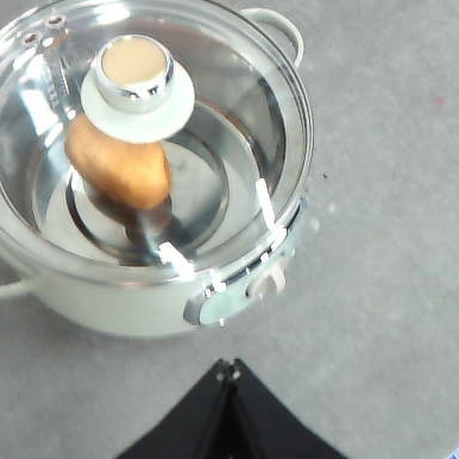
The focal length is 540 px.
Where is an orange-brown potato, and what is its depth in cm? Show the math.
Position in the image: (131, 173)
Endpoints: (65, 145), (170, 184)
Apparent size = √((170 − 65)² + (184 − 145)²) = 112 px
Actual size ≈ 8.4 cm
Distance from the camera = focal length × actual size ÷ apparent size = 540 × 8.4 ÷ 112 = 40.5 cm
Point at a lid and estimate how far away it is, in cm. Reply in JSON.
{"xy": [211, 101], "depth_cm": 46.3}
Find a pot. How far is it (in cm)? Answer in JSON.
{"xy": [170, 268], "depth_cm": 33.6}
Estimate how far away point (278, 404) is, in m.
0.10
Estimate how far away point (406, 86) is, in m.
0.57
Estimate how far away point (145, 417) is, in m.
0.44
